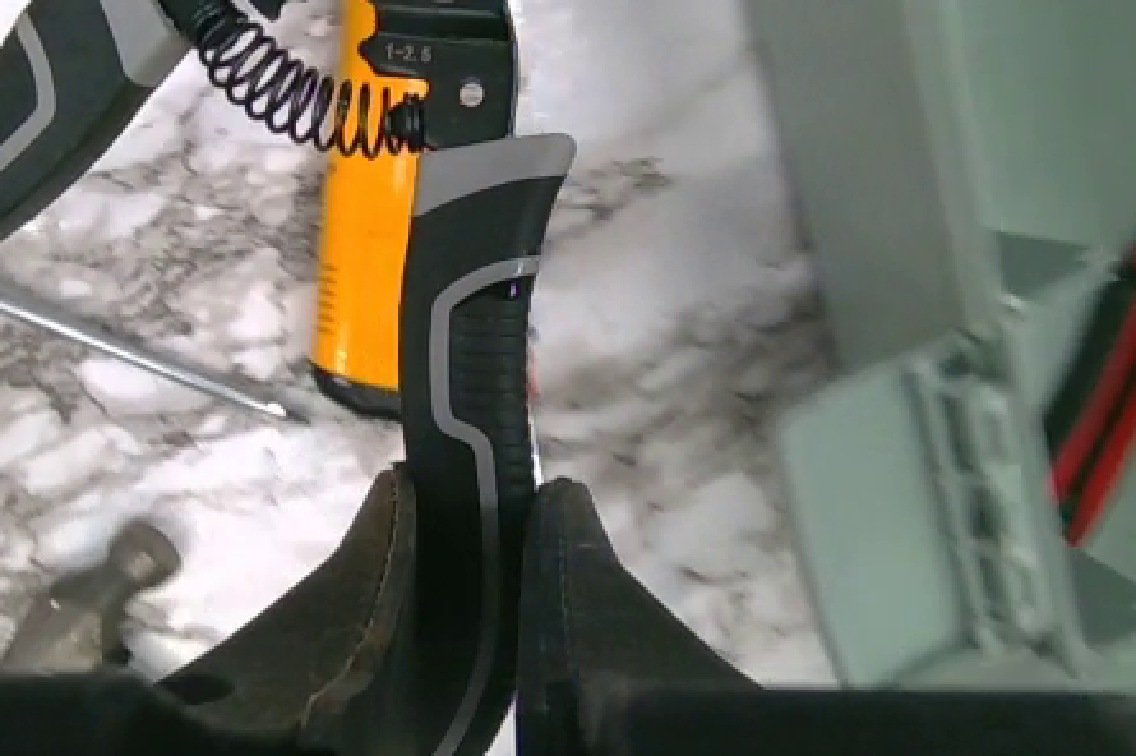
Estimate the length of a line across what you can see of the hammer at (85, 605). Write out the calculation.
Real size ~ 2.5 cm
Opposite edges: (59, 579), (121, 641)
Size in pixels = sqrt((121 - 59)**2 + (641 - 579)**2) = 88 px
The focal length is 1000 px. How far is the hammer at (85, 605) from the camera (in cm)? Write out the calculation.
Depth = focal length * real size / size in pixels = 1000 * 2.5 / 88 = 28.4 cm
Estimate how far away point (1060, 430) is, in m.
0.352
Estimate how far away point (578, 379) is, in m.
0.321
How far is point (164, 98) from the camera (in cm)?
27.0
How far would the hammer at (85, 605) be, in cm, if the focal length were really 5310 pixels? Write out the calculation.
Depth = focal length * real size / size in pixels = 5310 * 2.5 / 88 = 150.9 cm
